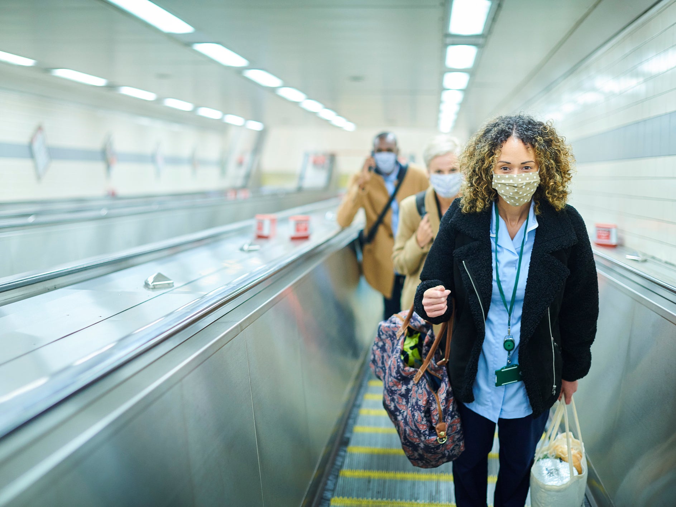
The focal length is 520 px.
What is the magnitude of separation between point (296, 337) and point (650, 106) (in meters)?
2.71

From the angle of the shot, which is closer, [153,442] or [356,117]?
[153,442]

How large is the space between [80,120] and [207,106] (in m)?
2.46

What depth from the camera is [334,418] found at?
3.44 metres

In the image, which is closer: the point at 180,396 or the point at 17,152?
the point at 180,396

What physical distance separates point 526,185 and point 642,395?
47.3 inches

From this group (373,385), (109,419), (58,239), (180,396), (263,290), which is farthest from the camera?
(58,239)

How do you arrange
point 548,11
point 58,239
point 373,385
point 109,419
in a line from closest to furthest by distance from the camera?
point 109,419, point 548,11, point 373,385, point 58,239

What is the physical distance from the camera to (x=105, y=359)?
143 centimetres

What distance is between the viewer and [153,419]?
138cm

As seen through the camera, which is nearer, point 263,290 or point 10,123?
point 263,290

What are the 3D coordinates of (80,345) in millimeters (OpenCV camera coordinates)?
(-805, 288, 1626)

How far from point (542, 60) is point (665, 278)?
3.64 metres

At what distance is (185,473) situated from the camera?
1495 millimetres

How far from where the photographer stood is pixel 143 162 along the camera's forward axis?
41.1ft

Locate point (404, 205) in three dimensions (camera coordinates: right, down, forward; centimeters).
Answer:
(40, -28, 309)

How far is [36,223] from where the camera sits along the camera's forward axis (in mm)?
5223

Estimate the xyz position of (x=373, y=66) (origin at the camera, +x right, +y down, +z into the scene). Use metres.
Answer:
(0.41, -2.16, 6.00)

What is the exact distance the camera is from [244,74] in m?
6.54

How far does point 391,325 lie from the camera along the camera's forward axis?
91.8 inches

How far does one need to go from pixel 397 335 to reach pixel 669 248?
74.0 inches

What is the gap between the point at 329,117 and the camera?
38.4 ft

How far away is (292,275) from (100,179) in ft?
30.0
